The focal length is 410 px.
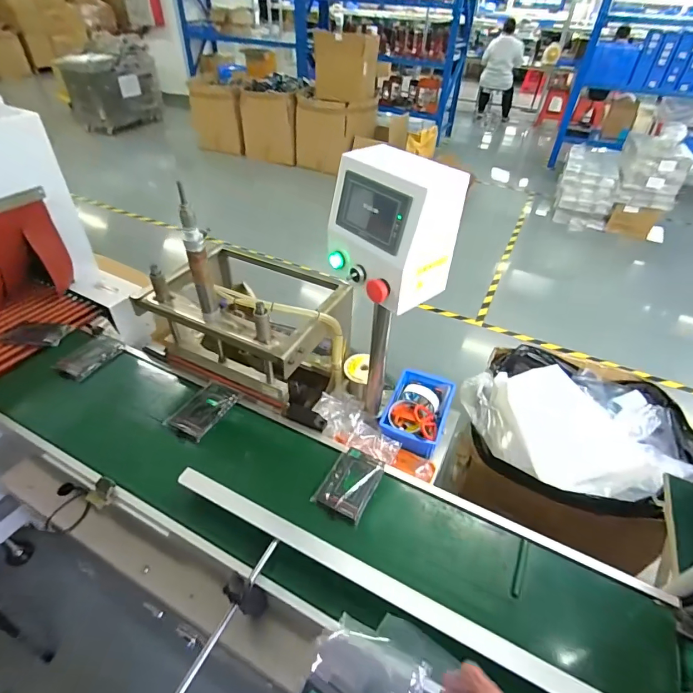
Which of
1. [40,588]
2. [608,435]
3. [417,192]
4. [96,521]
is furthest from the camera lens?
[40,588]

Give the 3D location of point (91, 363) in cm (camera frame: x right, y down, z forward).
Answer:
(-59.7, 4.0, 96.0)

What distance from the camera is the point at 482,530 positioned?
28.09 inches

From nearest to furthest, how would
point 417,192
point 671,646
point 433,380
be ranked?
point 417,192
point 671,646
point 433,380

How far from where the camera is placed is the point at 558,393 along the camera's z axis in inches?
47.91

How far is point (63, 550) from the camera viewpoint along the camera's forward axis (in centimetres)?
141.2

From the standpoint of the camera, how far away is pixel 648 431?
117.0cm

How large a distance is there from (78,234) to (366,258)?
0.93 metres

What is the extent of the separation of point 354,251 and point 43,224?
2.889 ft

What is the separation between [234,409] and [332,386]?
240 mm

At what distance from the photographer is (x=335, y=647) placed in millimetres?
402

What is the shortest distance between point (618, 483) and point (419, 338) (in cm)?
156.2

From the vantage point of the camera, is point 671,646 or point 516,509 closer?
point 671,646

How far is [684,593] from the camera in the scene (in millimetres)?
667

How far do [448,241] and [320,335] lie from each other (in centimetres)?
33.4

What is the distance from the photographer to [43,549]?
138.0 cm

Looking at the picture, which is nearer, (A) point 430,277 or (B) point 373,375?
(A) point 430,277

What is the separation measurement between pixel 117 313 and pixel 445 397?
3.154 ft

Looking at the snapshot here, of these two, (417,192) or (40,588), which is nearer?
(417,192)

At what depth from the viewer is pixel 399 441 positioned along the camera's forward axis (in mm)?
867

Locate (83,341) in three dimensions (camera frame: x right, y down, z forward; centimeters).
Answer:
(-65.6, -1.3, 102.1)

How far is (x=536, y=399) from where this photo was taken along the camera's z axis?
122.9cm

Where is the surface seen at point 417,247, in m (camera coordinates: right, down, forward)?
(0.103, -0.143, 0.594)
